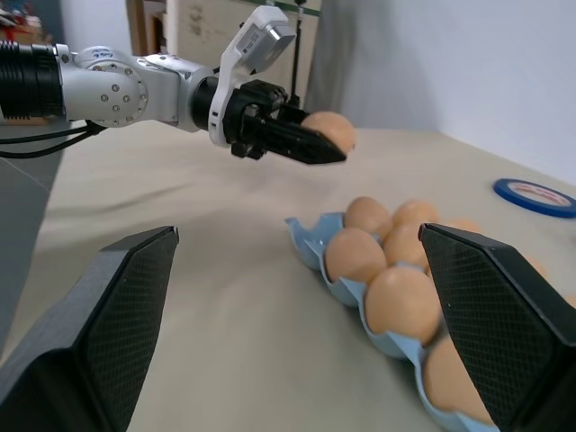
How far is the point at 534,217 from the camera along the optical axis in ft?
1.567

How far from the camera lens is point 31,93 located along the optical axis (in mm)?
250

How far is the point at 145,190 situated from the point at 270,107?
16.8 cm

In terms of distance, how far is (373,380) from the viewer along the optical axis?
198 millimetres

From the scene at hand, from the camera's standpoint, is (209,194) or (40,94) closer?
(40,94)

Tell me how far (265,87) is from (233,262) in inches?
5.92

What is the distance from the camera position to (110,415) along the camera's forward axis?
0.207 ft

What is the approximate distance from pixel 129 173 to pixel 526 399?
1.367 feet

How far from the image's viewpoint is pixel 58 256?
259 millimetres

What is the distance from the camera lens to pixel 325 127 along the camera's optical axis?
0.971 feet

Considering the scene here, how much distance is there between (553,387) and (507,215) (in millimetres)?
481

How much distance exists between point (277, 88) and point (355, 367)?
9.20 inches

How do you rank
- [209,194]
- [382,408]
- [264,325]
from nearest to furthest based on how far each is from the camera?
[382,408] < [264,325] < [209,194]

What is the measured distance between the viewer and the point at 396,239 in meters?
0.267

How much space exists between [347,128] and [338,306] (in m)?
0.149

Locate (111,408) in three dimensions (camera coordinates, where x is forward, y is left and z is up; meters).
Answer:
(0.063, 0.031, -0.035)

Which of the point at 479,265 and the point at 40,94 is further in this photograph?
the point at 40,94

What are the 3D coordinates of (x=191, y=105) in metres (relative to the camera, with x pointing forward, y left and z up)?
(0.316, 0.083, 0.096)

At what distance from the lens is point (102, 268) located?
7.0 cm

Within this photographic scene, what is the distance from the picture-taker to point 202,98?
0.309 metres

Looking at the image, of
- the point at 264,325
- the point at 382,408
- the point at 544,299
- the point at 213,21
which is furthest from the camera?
the point at 213,21

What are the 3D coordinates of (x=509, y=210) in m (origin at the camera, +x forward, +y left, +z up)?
(0.489, -0.312, 0.005)

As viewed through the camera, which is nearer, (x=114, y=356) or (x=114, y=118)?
(x=114, y=356)
